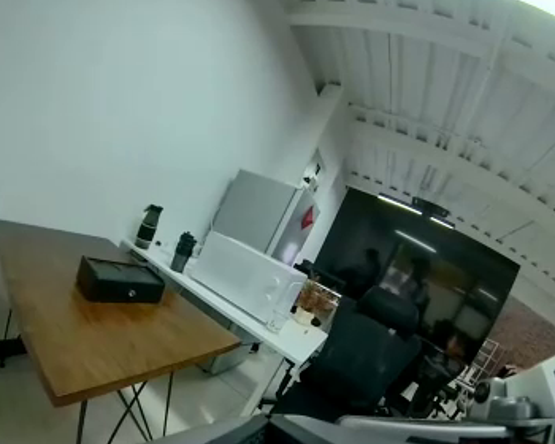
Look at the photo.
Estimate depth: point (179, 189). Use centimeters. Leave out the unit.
149
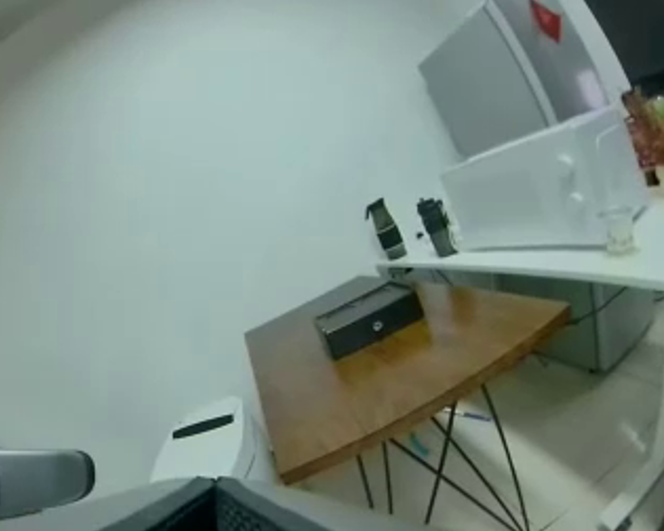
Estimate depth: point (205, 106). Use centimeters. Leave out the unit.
128
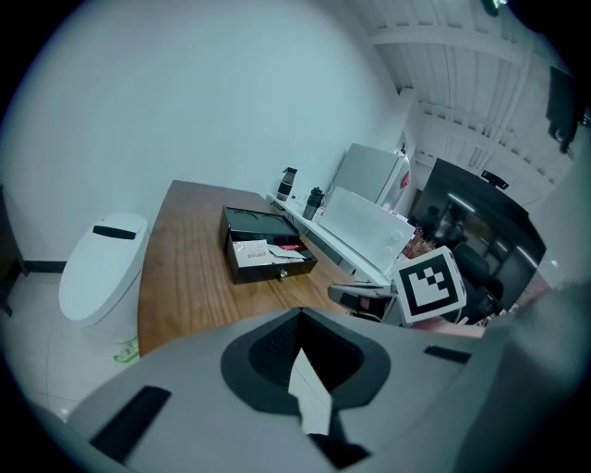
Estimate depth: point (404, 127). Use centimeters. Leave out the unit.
126
